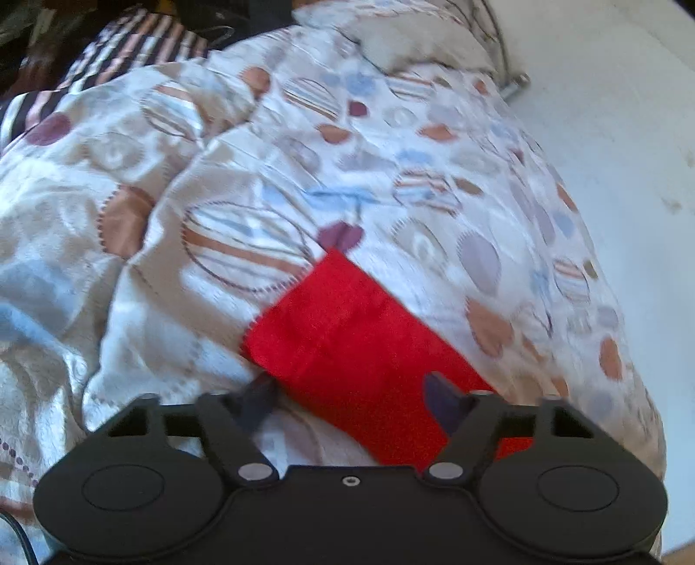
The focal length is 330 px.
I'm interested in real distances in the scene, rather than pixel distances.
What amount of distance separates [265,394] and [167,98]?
0.282m

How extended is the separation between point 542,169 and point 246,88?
19.78 inches

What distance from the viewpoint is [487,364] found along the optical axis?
0.731 ft

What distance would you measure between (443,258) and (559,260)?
28.2cm

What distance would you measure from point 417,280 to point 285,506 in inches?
7.51

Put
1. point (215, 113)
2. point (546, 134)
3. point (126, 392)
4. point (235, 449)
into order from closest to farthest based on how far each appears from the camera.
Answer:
point (235, 449)
point (126, 392)
point (215, 113)
point (546, 134)

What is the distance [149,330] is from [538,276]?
1.262ft

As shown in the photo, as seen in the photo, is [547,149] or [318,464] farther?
[547,149]

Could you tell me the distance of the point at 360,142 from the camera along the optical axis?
37.7cm

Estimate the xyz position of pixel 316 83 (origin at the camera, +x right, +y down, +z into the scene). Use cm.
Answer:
(-5.3, -31.5, 39.6)

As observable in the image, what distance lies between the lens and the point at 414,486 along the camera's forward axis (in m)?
0.056

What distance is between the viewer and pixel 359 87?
0.440m

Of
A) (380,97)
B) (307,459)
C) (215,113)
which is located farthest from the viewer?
(380,97)

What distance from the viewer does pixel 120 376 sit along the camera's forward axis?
4.06 inches

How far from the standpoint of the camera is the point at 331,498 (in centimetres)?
5.3

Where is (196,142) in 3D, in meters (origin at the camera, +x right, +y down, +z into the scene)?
(-0.131, -0.133, 0.227)

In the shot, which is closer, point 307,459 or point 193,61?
point 307,459

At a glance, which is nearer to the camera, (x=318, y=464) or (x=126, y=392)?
(x=126, y=392)

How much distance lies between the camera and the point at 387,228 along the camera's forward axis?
0.244 metres

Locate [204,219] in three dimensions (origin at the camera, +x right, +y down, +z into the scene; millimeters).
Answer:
(-92, -50, 184)

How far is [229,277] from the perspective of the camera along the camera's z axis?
162 mm

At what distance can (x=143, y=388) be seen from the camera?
10.5cm

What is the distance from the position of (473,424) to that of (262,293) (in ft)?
0.411
